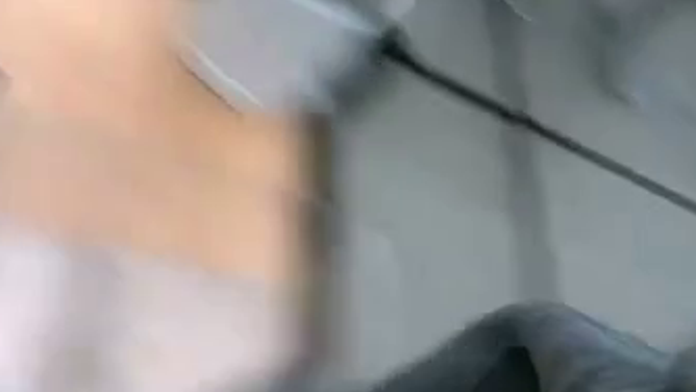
What is the depth value of the spot at pixel (271, 315)? Tell me briefly.

The spot at pixel (271, 315) sits 0.509 m from the camera.

Tell me which of the spot at pixel (334, 263) and the spot at pixel (40, 363) is more distant from the lens. Use a full sentence.

Out of the spot at pixel (334, 263) and the spot at pixel (40, 363), the one further from the camera is the spot at pixel (334, 263).

Estimate the depth separation of the spot at pixel (176, 90) relative to the spot at pixel (207, 343). Use a full sentence.

Compared with the spot at pixel (207, 343), the spot at pixel (176, 90) is farther from the lens by 0.096 m.

What's the distance to the spot at pixel (176, 359) from the camera position? Use a full sentence.

The camera sees the spot at pixel (176, 359) at a depth of 0.456 m.

Now find how far the spot at pixel (107, 190) is from the spot at pixel (176, 90). Use a full sentence.

A straight line from the spot at pixel (176, 90) to the spot at pixel (107, 190) would be 0.112 m long.

So how far away from us is the spot at pixel (107, 190) in this picture? Use a full sentence.

From the viewpoint of this photo, the spot at pixel (107, 190) is 0.495 m away.

